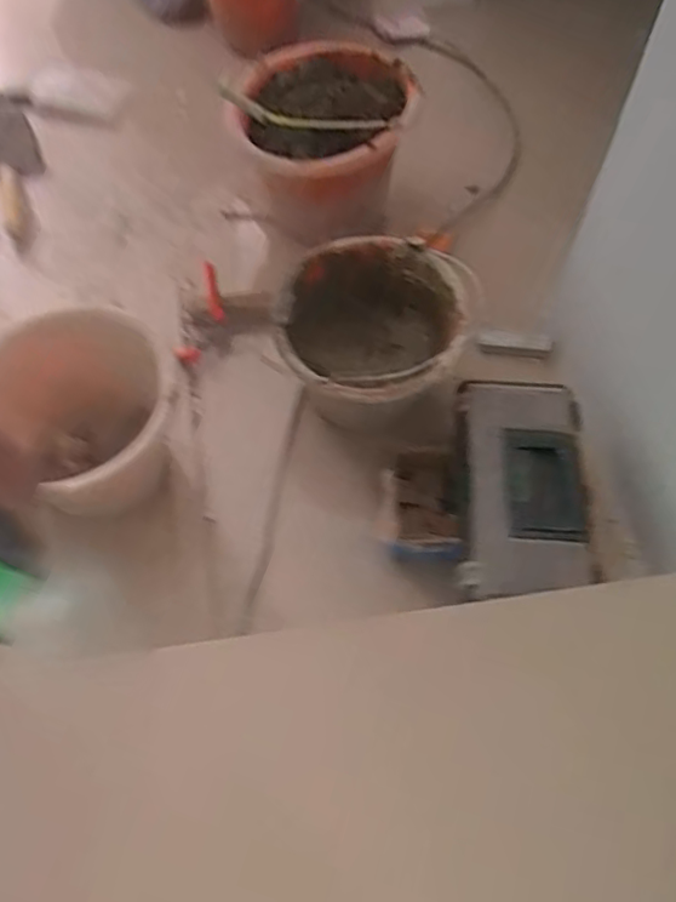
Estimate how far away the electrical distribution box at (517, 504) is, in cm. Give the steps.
Opposite edges: (523, 383), (528, 594)
Actual size ≈ 23.6 cm
Apparent size = √((528 − 523)² + (594 − 383)²) = 211 px
Focal length ≈ 720 px
Distance = focal length × actual size / apparent size = 720 × 23.6 / 211 = 80.5 cm
